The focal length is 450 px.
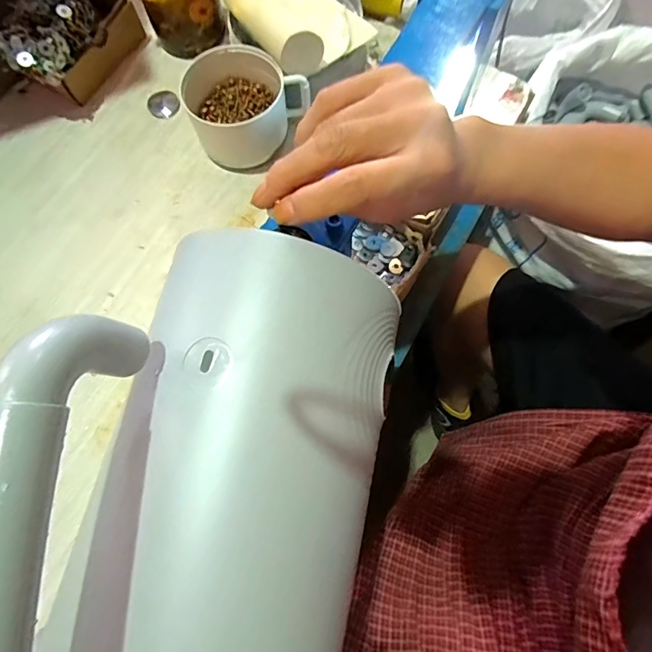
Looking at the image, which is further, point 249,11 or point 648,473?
point 249,11

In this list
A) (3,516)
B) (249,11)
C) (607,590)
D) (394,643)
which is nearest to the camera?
(3,516)

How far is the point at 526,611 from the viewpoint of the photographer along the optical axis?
0.428 metres

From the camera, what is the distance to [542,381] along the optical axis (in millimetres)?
569

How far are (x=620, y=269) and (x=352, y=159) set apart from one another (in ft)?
1.609

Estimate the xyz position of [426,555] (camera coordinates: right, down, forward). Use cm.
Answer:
(10.4, 23.6, 46.6)

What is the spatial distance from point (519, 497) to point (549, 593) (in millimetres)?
93

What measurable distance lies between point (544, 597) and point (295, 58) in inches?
23.31

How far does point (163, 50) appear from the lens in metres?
0.599

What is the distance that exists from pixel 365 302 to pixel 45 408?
0.518 feet

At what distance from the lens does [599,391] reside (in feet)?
1.804

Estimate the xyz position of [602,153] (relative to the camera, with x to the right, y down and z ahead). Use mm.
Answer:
(197, -123, 323)

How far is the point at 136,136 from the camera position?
55.5 cm

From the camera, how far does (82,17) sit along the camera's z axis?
0.521m

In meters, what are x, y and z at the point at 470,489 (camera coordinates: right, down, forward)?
(0.163, 0.185, 0.510)

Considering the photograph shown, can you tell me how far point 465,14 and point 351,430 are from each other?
364mm

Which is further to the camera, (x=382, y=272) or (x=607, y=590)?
(x=382, y=272)

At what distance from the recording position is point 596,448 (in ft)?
1.621

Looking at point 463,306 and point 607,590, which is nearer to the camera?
point 607,590

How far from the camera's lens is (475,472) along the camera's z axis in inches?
20.35

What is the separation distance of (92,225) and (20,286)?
0.099 m

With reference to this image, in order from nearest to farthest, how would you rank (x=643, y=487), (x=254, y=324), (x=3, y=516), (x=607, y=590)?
(x=3, y=516)
(x=254, y=324)
(x=607, y=590)
(x=643, y=487)

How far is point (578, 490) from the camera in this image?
0.456 m
